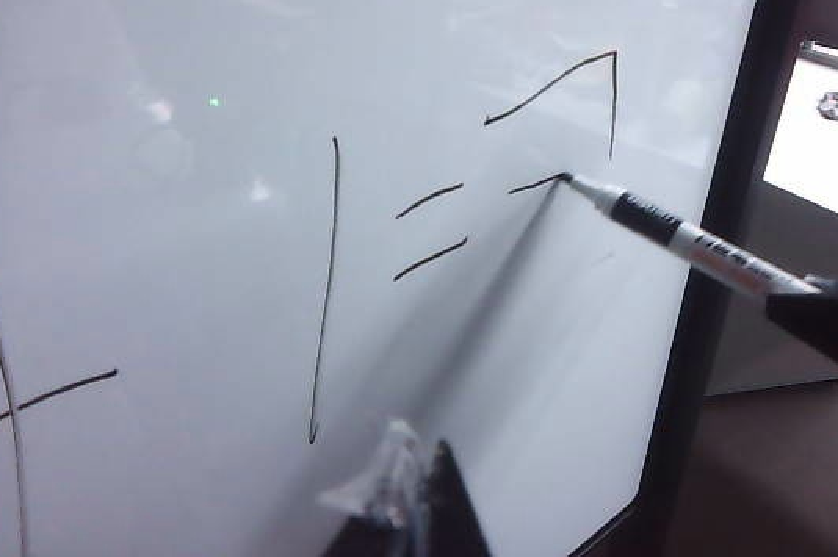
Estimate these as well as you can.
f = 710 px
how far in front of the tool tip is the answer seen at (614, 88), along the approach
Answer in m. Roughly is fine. 0.25
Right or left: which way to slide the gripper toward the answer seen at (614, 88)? right
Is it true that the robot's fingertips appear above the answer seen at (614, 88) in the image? no
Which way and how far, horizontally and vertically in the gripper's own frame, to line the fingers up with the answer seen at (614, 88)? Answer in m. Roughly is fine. right by 0.06 and down by 0.04
